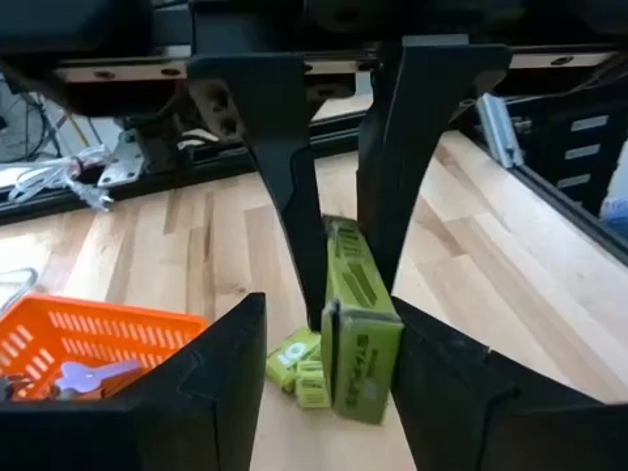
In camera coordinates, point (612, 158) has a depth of 61.4 centimeters.
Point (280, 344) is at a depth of 29.5 centimeters.
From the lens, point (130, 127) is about 46.4 centimeters away.
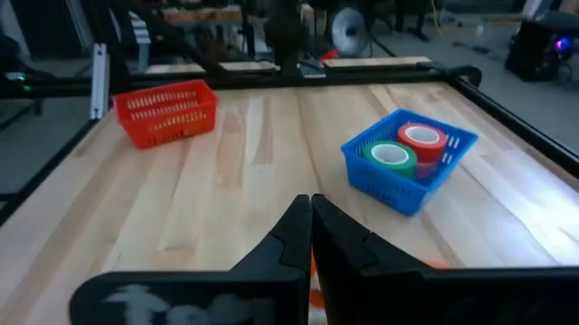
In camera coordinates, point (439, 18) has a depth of 470.3 centimeters.
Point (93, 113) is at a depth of 55.6 centimeters.
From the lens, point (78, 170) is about 42.2 centimeters away.
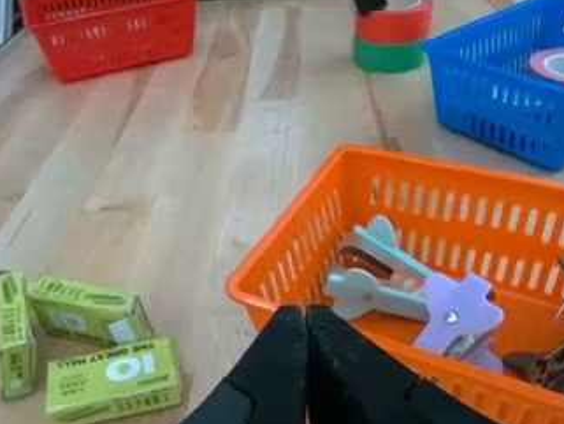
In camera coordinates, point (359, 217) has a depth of 28.0 centimeters.
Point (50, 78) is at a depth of 52.5 centimeters.
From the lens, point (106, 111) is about 45.8 centimeters away.
